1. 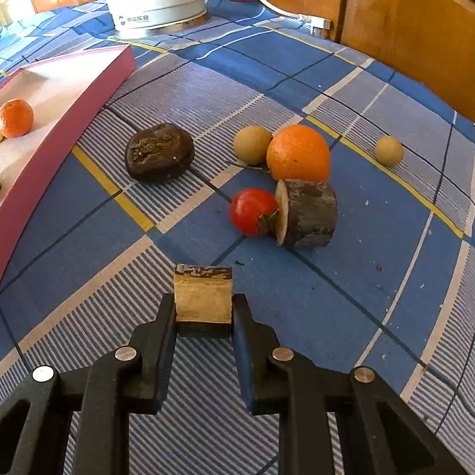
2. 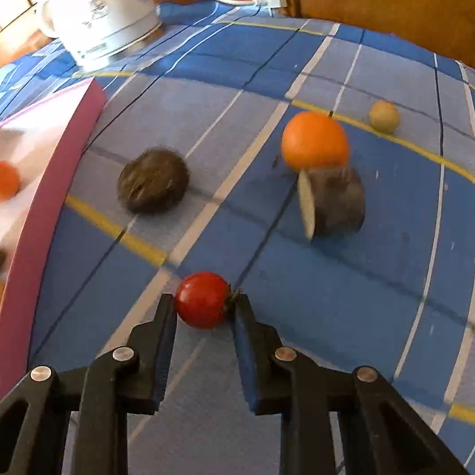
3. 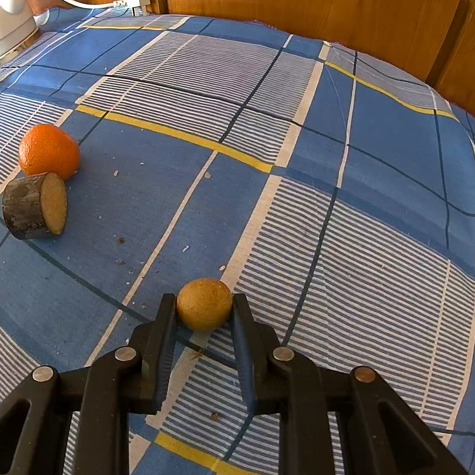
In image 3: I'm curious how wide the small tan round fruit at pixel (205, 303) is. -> Maybe 2.3 cm.
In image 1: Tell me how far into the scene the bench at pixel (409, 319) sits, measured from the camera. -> About 12.0 cm.
